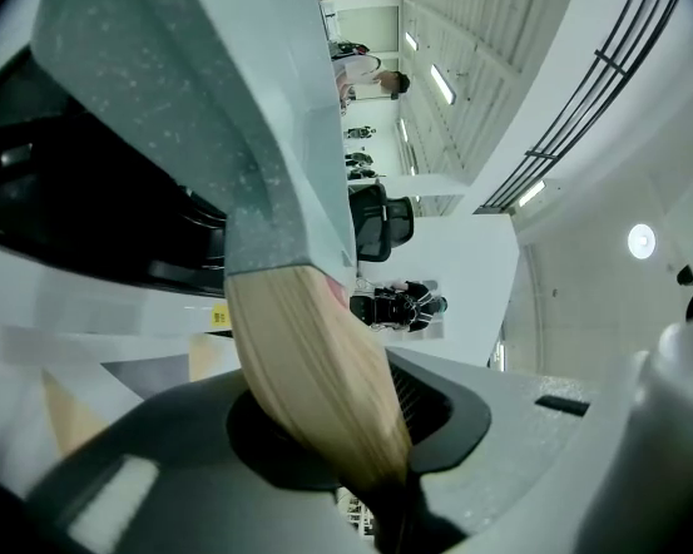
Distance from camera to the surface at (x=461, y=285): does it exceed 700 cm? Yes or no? No
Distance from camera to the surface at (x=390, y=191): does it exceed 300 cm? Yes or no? No
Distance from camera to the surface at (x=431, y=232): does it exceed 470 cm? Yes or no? No
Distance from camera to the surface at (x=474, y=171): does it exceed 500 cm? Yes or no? No
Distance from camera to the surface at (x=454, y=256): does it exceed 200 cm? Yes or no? Yes
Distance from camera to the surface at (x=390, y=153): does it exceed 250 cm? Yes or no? Yes
